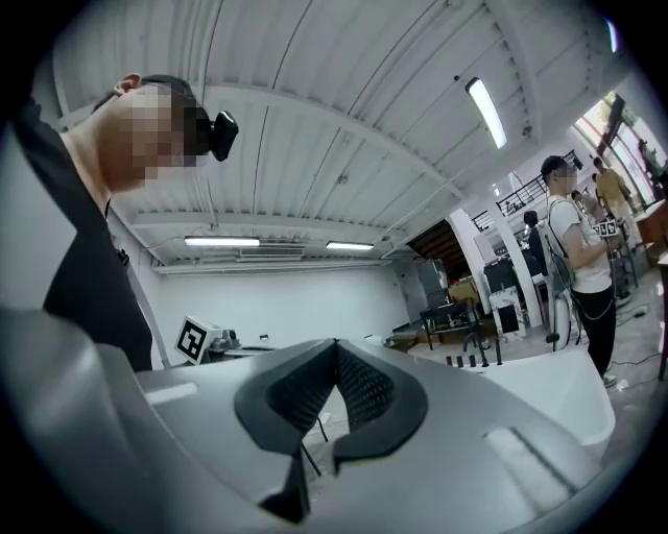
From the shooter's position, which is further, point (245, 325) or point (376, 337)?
point (376, 337)

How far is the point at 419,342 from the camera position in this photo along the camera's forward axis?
3.246 meters

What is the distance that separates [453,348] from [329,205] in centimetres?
338.5

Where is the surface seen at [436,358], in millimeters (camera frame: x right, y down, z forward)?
(1738, 1672, 2242)

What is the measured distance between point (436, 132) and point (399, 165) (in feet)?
2.153

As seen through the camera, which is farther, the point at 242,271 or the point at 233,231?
the point at 242,271

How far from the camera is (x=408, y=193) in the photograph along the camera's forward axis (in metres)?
2.453

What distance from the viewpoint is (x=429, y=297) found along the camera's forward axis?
3381mm

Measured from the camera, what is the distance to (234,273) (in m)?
3.090

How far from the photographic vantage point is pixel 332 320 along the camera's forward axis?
366.2cm

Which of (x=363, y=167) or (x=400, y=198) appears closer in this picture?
(x=363, y=167)

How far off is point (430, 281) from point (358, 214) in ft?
7.634

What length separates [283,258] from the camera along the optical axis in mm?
3234

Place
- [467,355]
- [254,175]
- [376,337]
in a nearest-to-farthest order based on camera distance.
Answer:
[254,175]
[467,355]
[376,337]

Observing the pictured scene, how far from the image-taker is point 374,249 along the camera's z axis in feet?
13.795

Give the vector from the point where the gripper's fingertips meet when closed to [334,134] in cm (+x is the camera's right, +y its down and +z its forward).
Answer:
(-2.3, -137.7, 124.4)

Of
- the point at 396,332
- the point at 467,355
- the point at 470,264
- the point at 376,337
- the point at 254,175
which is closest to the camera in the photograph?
the point at 254,175

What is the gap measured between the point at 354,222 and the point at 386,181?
1.032 metres

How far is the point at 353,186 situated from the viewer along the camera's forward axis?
2.106 metres

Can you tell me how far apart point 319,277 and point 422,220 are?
281.9 cm

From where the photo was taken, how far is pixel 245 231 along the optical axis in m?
2.364

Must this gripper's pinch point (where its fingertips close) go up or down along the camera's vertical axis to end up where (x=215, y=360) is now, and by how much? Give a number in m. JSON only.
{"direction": "down", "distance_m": 0.102}

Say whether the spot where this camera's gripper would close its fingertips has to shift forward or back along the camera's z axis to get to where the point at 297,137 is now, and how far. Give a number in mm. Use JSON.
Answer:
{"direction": "forward", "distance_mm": 1194}

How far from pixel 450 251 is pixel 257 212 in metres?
4.652

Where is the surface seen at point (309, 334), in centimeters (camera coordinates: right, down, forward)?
(-62.4, 159.6, 330.9)

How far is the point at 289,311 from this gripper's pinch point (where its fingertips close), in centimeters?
354.5

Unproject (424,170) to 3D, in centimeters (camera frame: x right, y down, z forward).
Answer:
(119.9, -127.9, 183.3)
